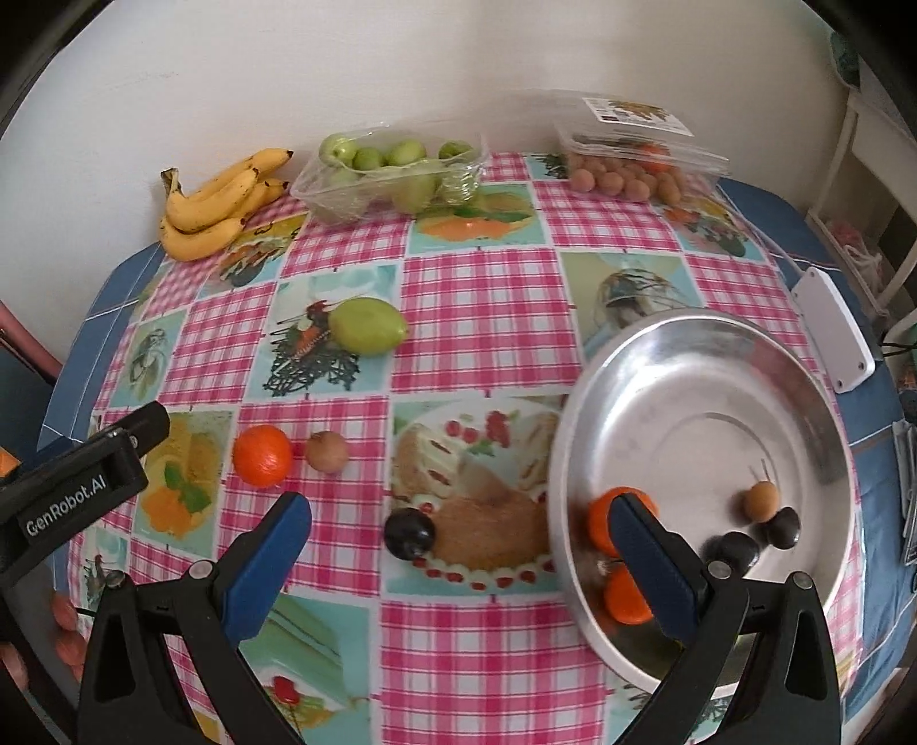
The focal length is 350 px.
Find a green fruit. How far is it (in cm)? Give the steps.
Location: (367, 325)
Endpoints: (367, 296), (367, 357)
Size in the image = 357 − 296 = 61 px
Real size ≈ 4.0 cm
Depth = focal length × real size ÷ size in the image = 350 × 4.0 ÷ 61 = 23.0 cm
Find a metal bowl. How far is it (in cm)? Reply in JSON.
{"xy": [717, 424], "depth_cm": 18.6}
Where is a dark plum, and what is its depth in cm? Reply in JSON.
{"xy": [408, 534], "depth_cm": 16.4}
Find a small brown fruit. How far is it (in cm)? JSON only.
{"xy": [327, 453], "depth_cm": 18.8}
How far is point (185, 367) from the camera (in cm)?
26.4
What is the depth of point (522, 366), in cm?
22.3
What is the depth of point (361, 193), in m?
0.27
